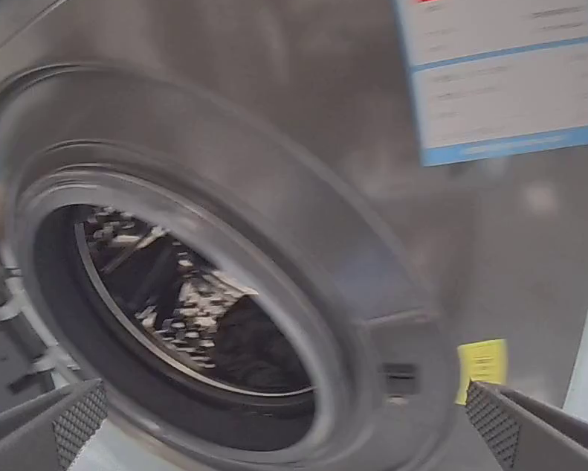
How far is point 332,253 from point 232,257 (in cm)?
5.6

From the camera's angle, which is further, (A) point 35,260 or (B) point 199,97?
(A) point 35,260

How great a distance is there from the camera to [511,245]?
0.15 m

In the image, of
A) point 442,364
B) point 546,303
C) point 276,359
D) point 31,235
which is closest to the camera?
point 546,303

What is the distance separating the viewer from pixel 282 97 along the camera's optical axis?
144 mm

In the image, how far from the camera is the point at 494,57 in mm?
111

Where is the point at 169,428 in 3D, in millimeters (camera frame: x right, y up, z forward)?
(-136, -217, 399)

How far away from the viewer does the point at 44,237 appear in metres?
0.30

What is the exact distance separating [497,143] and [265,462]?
1.153 ft

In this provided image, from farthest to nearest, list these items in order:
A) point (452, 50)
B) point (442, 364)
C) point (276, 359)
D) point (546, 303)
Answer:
1. point (276, 359)
2. point (442, 364)
3. point (546, 303)
4. point (452, 50)

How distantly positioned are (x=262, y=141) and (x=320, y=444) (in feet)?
0.82

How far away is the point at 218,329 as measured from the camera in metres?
0.52

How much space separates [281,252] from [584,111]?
147 millimetres

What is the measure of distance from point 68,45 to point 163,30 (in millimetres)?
64

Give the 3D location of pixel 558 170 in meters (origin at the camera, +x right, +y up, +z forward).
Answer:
(0.096, 0.022, 0.123)

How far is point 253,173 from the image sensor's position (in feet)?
0.57

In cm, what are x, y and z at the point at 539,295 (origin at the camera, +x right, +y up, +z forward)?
(10.7, -2.8, 15.4)

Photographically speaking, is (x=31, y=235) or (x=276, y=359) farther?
(x=276, y=359)

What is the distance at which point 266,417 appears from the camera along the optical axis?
39.7 cm

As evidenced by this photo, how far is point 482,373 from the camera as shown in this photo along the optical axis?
189 mm

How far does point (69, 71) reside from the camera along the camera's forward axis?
0.17 m

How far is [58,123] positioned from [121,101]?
0.06m

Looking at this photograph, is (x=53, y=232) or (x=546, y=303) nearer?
(x=546, y=303)
